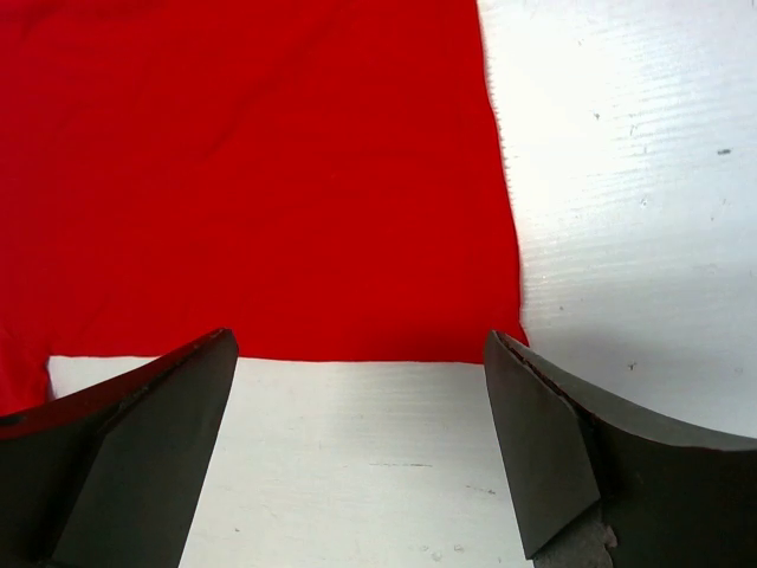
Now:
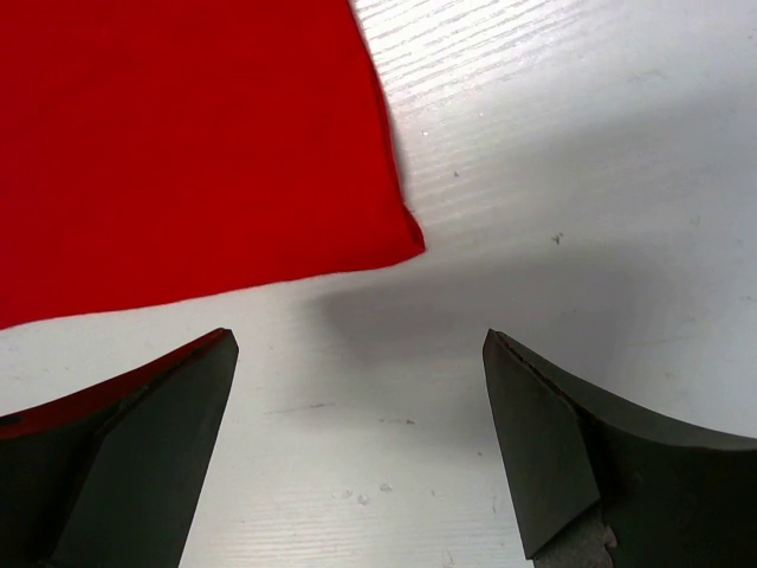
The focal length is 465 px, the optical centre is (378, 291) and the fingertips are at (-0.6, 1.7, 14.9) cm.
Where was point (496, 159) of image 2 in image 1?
[592, 301]
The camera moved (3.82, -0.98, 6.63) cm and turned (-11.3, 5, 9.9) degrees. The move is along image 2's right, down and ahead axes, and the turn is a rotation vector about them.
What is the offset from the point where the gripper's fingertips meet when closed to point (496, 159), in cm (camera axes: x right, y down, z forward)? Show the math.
In image 1: (592, 301)
Lens distortion: small
Corrected for the turn = (592, 301) rotated by (11.3, -5, -9.9) degrees = (540, 177)
Disparity in x = 540 - 496 = 44 px
Pixels from centre = 540 - 378 = 162 px
Depth = (focal length · move right - pixels from centre · move ahead) / disparity = (465 · 3.82 - 162 · 6.63) / 44 = (1776.3 - 1074.06) / 44 = 702.24 / 44 = 16.0 cm
Right of the camera = (x - centre x) · depth / focal length = (496 - 378) · 16.0 / 465 = 4.1 cm
Down from the camera = (y - centre y) · depth / focal length = (159 - 291) · 16.0 / 465 = -4.5 cm
Offset = (right, down, depth) - fingertips = (4.1, -4.5, 16.0) - (-0.6, 1.7, 14.9) = (4.7, -6.2, 1.1) cm
Is that point where the fingertips would close? no
